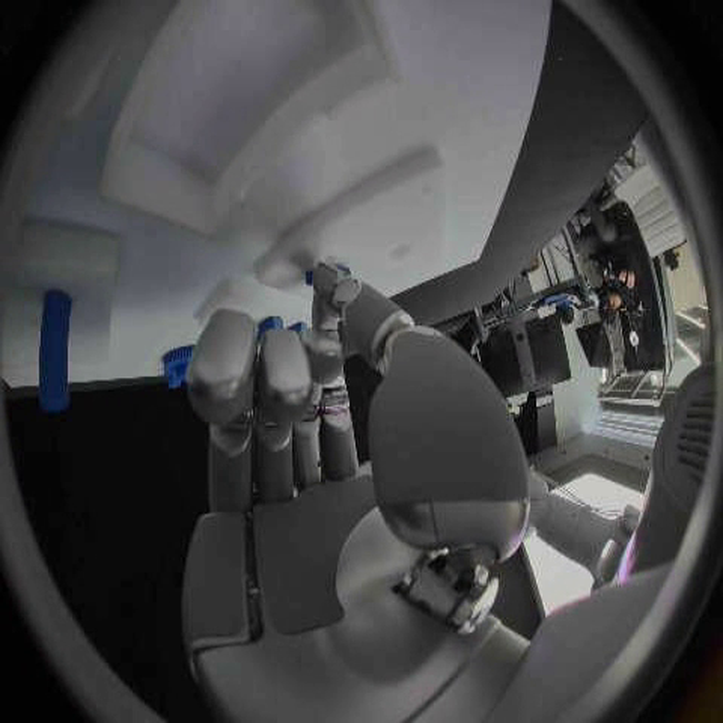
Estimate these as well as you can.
Input: Would pixel (305, 256) be more than 2 in from the camera in this shot?
Output: yep
Input: Measure how far pixel (529, 359) and pixel (457, 173) are from each other. [inches] No need to be exact.
Output: 45 in
Input: Compare pixel (436, 253) with pixel (241, 261): which one is closer to the camera?
Output: pixel (241, 261)
Input: the depth at pixel (457, 173)? [inches] No need to be exact.
Output: 3 in
